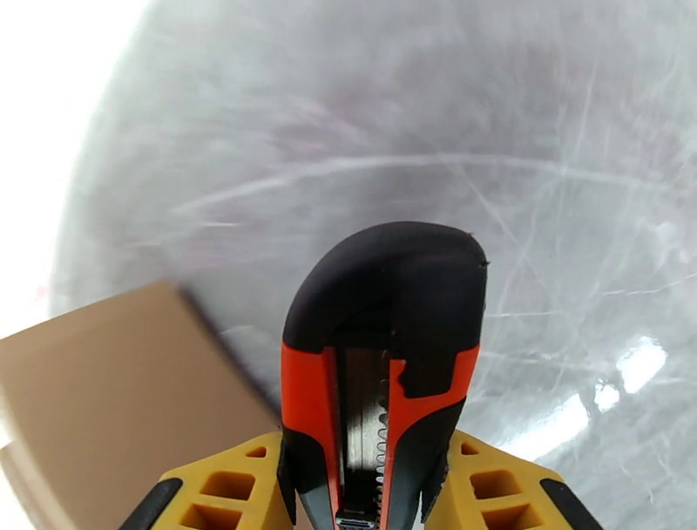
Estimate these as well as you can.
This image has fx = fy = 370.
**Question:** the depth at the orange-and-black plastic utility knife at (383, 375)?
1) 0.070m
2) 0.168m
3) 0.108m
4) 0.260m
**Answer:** 1)

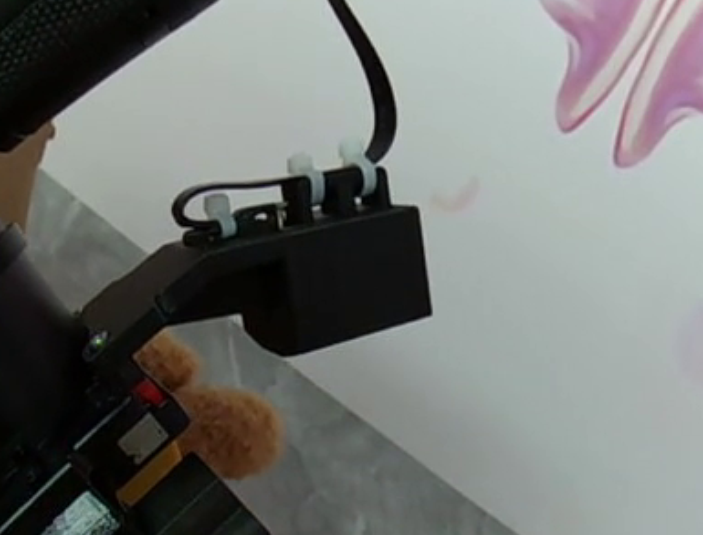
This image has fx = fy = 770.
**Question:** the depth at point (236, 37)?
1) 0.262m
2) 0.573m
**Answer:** 2)

